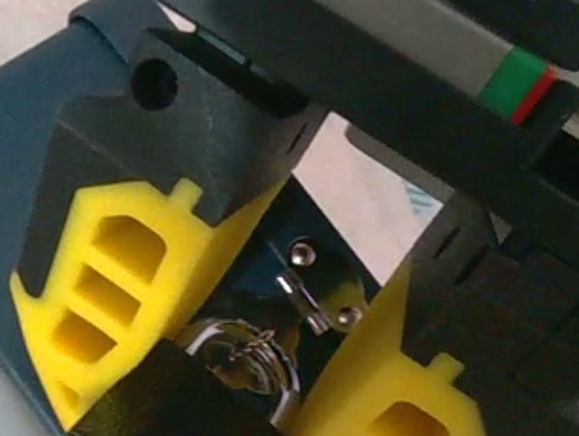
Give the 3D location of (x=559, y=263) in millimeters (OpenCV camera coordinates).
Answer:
(27, 5, 80)

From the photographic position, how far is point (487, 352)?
0.086 metres

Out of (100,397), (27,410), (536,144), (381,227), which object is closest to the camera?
(536,144)

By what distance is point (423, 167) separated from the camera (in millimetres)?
82

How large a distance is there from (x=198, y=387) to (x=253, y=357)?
0.038ft

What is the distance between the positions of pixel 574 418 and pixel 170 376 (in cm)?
5.4

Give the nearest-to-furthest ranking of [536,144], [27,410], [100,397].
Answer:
[536,144], [100,397], [27,410]

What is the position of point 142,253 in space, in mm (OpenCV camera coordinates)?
(-20, 5, 99)

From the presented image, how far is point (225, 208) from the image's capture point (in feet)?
0.296

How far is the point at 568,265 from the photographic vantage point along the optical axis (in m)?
0.080

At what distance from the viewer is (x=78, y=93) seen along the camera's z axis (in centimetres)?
16.4

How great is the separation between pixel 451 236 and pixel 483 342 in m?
0.015

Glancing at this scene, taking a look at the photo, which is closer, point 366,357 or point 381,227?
point 366,357

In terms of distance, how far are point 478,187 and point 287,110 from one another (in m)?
0.023

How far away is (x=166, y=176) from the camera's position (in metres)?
0.090

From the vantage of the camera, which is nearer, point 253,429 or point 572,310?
point 572,310

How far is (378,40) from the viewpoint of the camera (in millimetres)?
79

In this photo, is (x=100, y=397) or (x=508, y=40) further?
(x=100, y=397)

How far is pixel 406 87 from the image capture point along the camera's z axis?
0.260 feet

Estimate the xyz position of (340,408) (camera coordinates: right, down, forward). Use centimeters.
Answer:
(0.7, 2.5, 9.8)

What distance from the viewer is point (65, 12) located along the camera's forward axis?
0.407m

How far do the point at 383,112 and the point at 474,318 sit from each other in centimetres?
2.5

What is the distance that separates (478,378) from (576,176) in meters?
0.025
